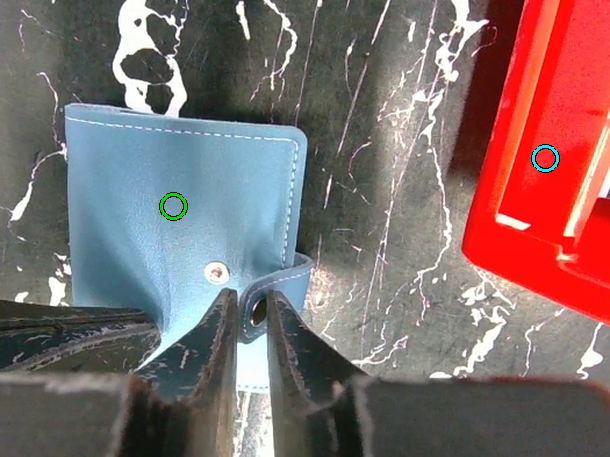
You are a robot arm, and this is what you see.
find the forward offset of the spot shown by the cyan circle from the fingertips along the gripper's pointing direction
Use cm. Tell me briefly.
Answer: It's 0.7 centimetres.
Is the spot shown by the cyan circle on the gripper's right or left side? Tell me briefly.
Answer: Right.
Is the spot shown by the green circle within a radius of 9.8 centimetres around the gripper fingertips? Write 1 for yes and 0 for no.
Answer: 1
